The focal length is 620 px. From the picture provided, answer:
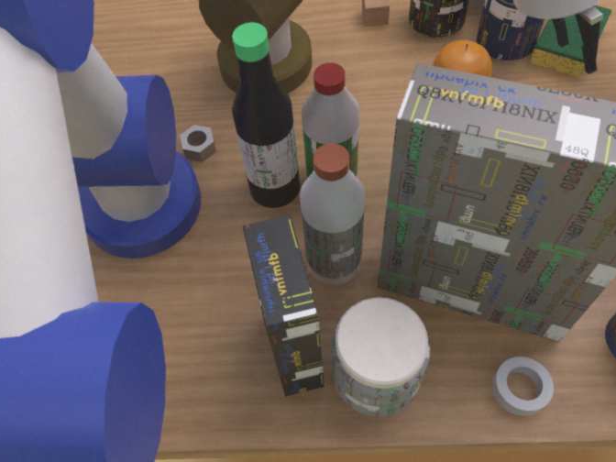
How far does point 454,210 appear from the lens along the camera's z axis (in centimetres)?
49.4

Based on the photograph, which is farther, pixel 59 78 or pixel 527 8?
pixel 527 8

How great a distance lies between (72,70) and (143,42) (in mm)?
504

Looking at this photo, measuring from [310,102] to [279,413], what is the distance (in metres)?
0.305

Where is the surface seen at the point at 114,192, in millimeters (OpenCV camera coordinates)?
(-198, -40, 625)

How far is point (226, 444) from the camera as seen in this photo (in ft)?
1.918

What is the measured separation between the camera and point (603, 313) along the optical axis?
0.635m

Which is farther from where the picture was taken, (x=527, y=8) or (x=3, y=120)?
(x=527, y=8)

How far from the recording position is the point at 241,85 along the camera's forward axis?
1.892 ft

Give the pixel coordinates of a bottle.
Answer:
(264, 122)

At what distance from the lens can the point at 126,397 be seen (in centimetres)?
32.4

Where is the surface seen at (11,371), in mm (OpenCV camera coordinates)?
(-148, 70, 302)

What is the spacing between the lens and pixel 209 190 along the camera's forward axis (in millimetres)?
734

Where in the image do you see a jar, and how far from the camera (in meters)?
(379, 356), 0.520 meters

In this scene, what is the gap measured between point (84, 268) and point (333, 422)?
1.065 feet

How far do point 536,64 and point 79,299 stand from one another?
2.211ft

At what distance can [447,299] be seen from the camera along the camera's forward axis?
24.63 inches

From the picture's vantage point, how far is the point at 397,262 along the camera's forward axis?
0.598m

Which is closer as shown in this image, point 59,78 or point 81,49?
point 81,49
